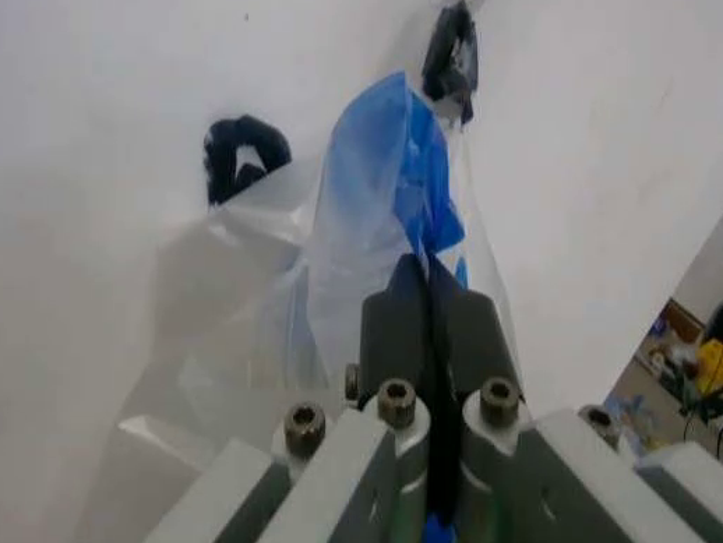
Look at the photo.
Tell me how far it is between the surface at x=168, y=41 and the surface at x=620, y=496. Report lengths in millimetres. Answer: 268 mm
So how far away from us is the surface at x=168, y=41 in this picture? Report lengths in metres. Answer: 0.254 m
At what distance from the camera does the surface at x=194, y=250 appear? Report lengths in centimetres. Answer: 30.8 cm
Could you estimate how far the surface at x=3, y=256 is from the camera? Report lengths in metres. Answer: 0.262 m
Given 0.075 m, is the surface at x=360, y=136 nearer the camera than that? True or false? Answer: False
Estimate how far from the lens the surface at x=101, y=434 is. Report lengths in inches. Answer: 13.0 in
